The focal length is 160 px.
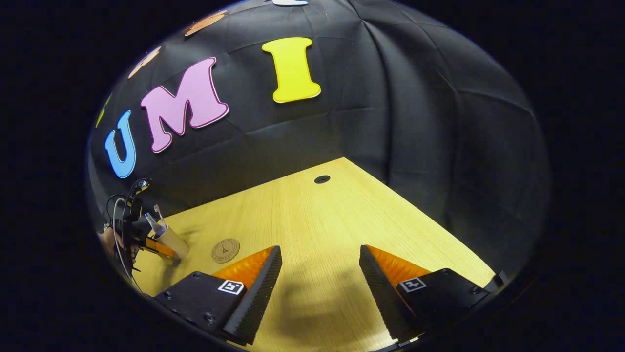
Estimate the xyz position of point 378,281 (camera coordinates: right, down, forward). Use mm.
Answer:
(45, 80, 83)

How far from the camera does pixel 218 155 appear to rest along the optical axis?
1.601 ft

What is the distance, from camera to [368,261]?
11.0 centimetres

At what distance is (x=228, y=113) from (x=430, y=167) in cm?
72.5

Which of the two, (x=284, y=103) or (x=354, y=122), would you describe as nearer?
(x=284, y=103)

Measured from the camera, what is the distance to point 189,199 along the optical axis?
542mm

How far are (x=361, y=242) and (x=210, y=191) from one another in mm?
604

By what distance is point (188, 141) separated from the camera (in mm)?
416

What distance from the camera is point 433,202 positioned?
48.3cm

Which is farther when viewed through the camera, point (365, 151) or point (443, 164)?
point (365, 151)

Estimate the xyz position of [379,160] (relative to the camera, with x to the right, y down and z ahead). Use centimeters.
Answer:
(27.1, -9.6, 60.9)

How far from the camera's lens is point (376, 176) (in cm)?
64.9

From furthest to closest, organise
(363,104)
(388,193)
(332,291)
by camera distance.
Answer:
(363,104) → (388,193) → (332,291)

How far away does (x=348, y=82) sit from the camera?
1.499 ft

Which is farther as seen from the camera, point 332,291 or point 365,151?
point 365,151

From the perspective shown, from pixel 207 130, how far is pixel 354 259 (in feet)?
1.913

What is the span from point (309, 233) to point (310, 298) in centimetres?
15.1

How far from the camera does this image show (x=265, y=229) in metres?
0.334

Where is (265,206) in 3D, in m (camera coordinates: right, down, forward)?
(-0.137, 0.082, 0.429)

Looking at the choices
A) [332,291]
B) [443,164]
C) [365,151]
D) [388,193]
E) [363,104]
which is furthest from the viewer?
[365,151]

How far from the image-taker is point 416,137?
1.453 feet

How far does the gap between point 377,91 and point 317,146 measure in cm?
35.2

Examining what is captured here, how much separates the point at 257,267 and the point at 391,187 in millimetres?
623
